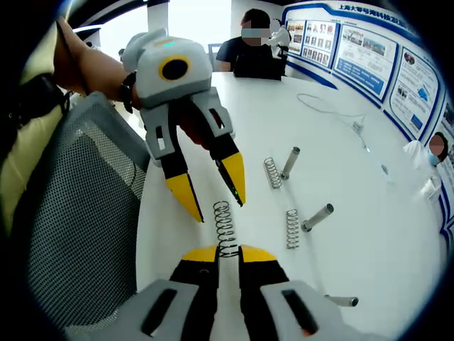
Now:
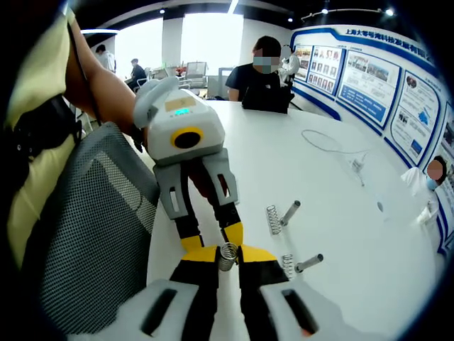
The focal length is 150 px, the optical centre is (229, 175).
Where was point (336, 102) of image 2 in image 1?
[333, 75]
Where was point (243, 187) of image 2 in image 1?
[238, 143]
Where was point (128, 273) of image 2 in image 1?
[119, 245]
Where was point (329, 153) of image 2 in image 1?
[327, 114]
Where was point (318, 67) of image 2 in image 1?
[312, 41]
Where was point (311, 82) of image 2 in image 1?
[306, 56]
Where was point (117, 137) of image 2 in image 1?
[105, 106]
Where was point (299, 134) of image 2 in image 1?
[294, 97]
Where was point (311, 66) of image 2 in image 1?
[305, 40]
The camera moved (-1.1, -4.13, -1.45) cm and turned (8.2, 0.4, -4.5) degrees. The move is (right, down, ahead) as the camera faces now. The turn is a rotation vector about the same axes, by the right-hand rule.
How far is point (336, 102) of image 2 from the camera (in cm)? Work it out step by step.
Match in image 1: (333, 75)
Lens distortion: too large to triangulate
Depth ≈ 202.2 cm
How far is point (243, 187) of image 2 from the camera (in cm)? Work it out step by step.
Match in image 1: (238, 143)
Lens distortion: small
Corrected for the turn = (238, 143) rotated by (-8.2, -0.4, 4.5) degrees = (238, 166)
Shift in y = 166 - 187 = -21 px
Pixels from centre = 166 - 175 = -9 px
Depth = (focal length × move down - pixels from centre × move ahead) / shift = (150 × (-4.13) - (-9) × (-1.45)) / (-21) = (-619.5 - 13.05) / (-21) = -632.55 / (-21) = 30.1 cm
